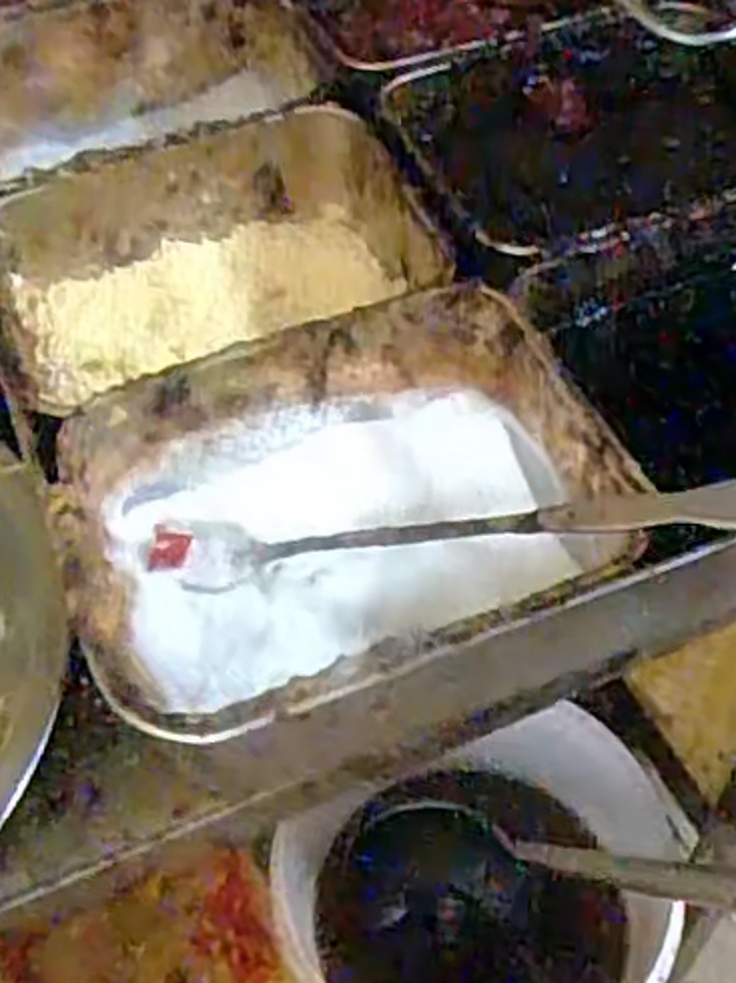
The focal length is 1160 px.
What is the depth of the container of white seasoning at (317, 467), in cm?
31.6
